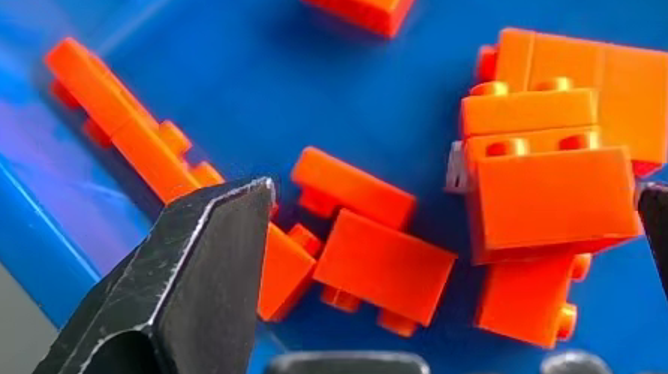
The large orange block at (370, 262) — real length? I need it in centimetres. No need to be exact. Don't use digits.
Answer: three centimetres
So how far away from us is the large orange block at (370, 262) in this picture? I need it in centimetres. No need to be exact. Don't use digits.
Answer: fourteen centimetres
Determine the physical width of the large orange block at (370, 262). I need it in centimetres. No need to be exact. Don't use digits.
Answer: two centimetres
